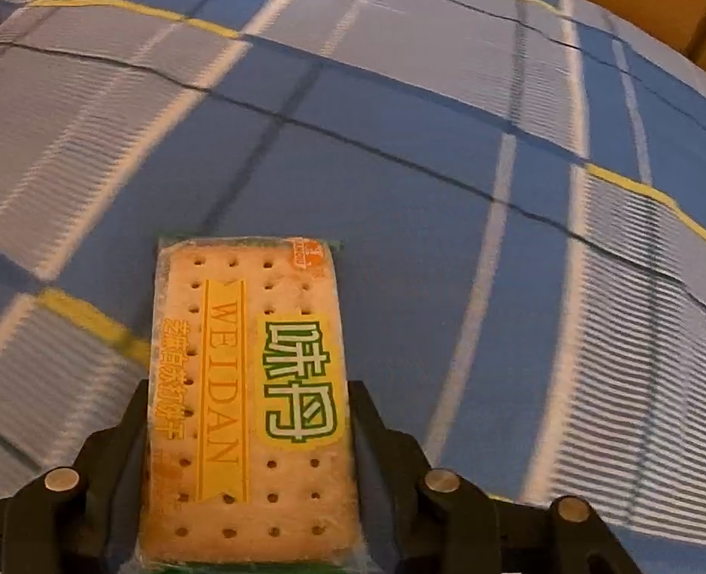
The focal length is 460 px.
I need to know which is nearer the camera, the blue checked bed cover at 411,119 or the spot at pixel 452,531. The spot at pixel 452,531.
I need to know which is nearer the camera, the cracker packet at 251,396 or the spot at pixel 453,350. The cracker packet at 251,396.
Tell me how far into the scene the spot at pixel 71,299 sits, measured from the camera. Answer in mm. Around 127mm.
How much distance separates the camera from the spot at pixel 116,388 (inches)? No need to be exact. Around 5in.
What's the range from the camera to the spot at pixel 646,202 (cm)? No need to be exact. Around 19cm.
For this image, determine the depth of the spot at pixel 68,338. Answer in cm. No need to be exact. Around 12cm.
